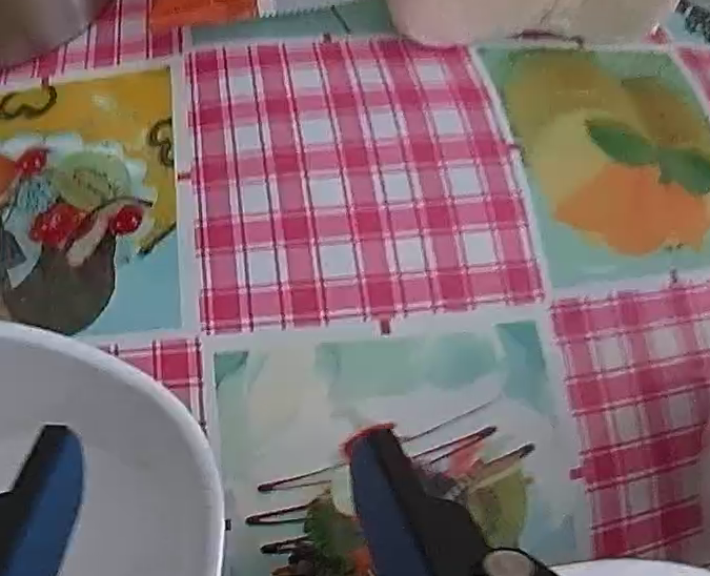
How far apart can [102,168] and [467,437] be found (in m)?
0.163

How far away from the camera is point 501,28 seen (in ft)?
0.846

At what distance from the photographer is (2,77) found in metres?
0.241

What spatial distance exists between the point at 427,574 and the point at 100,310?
0.527ft

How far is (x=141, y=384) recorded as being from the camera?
13.7cm

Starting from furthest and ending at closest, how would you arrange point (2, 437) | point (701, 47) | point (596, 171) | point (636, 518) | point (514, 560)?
point (701, 47)
point (596, 171)
point (636, 518)
point (2, 437)
point (514, 560)

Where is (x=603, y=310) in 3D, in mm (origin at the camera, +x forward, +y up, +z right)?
(229, -9, 94)

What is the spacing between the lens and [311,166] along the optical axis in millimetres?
234

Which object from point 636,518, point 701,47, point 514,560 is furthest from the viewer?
point 701,47

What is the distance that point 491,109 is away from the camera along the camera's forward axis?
25.3 cm

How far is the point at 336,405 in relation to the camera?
0.671ft

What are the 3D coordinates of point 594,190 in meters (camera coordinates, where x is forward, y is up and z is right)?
(0.246, 0.037, 0.098)

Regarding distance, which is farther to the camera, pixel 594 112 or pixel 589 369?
pixel 594 112

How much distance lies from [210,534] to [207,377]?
0.264ft

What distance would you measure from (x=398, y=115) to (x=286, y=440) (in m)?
0.131

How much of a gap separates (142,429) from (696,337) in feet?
0.677

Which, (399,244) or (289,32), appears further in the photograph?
(289,32)

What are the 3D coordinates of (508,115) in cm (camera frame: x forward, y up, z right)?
(25.3, 6.9, 6.5)

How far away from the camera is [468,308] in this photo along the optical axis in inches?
8.79

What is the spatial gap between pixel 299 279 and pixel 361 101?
0.079 m

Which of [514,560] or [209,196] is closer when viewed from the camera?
[514,560]

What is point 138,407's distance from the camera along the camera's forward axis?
0.139 m

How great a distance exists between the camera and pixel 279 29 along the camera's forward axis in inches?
10.26
